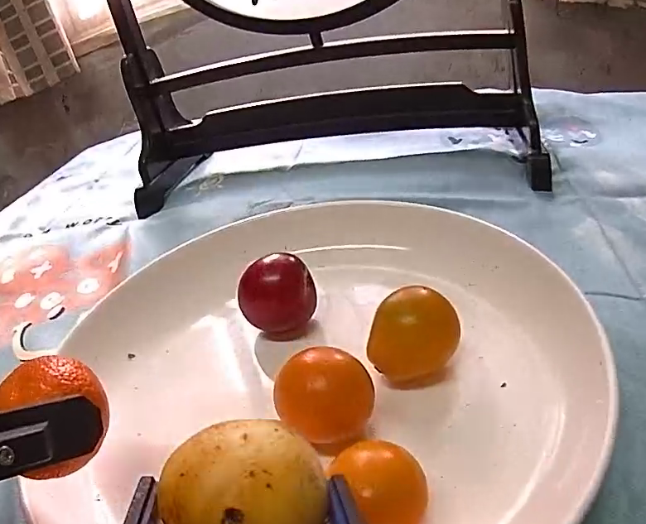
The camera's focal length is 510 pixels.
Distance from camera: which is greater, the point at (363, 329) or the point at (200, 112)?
the point at (200, 112)
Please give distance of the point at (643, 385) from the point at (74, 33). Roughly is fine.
around 1292 millimetres
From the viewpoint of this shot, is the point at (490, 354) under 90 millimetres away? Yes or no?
no
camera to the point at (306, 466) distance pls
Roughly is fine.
around 102 millimetres
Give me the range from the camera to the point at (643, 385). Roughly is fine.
around 194 millimetres
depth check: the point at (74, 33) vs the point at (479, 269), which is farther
the point at (74, 33)
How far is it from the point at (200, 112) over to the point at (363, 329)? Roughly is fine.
around 1012 millimetres
